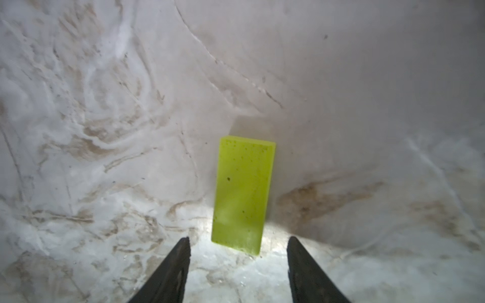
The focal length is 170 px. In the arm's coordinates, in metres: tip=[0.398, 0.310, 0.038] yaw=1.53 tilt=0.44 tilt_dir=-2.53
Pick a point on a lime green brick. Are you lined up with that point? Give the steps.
Lime green brick: at (243, 194)
Spot straight below the gripper: (240, 247)
Gap right in the image ~ 0.002 m
Gap up in the image ~ 0.029 m
Image right, in the arm's axes = (cos(yaw), sin(yaw)) = (cos(1.53), sin(1.53)) = (0.041, 0.999)
Image up, in the arm's axes = (-sin(yaw), cos(yaw)) = (-0.999, 0.041)
Move = gap right * image right + gap up * image up = 0.002 * (0.041, 0.999) + 0.029 * (-0.999, 0.041) = (-0.029, 0.003) m
Target = tip + move = (0.398, 0.310) + (-0.029, 0.003) = (0.369, 0.313) m
Distance to move = sqrt((-0.029)**2 + 0.003**2) = 0.029 m
Lined up (within 0.02 m)? 0.029 >= 0.02, so no
